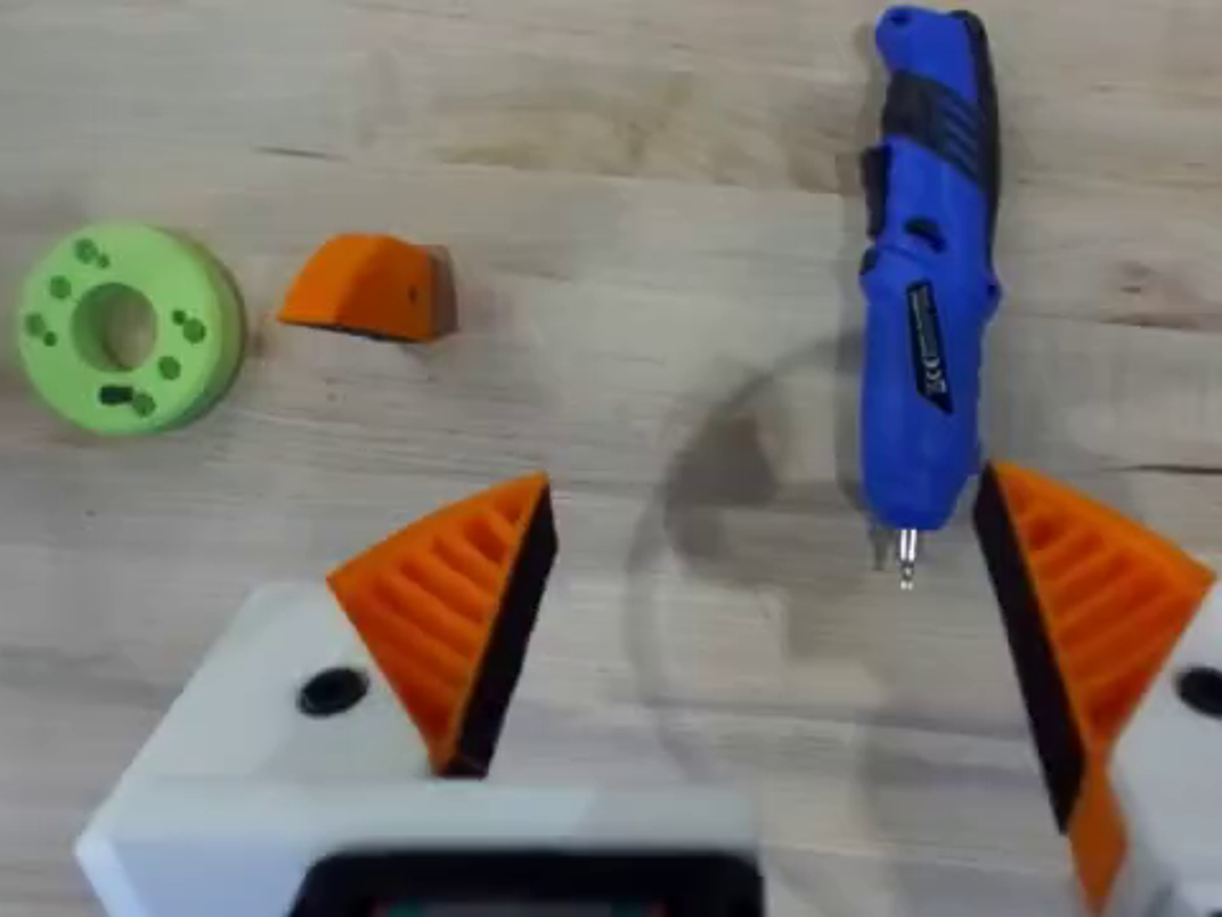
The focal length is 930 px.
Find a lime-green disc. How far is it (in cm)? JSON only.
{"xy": [113, 263], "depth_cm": 39.2}
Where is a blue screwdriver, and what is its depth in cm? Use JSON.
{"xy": [927, 281], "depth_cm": 35.4}
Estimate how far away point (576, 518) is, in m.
0.407
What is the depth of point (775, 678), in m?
0.405
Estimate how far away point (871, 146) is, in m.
0.396
